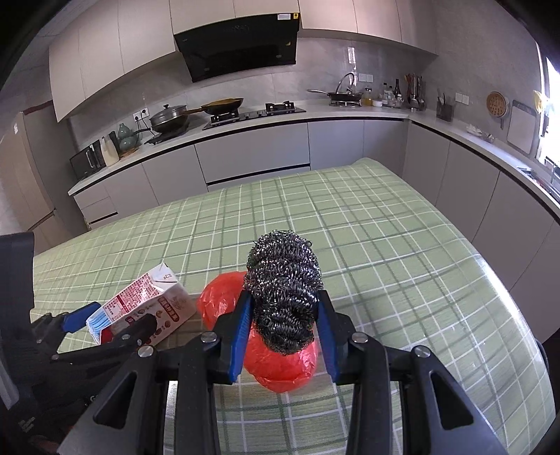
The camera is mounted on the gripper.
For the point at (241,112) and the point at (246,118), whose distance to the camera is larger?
The point at (241,112)
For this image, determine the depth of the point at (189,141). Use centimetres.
Around 121 centimeters
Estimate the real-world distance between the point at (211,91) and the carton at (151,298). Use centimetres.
Around 185 centimeters
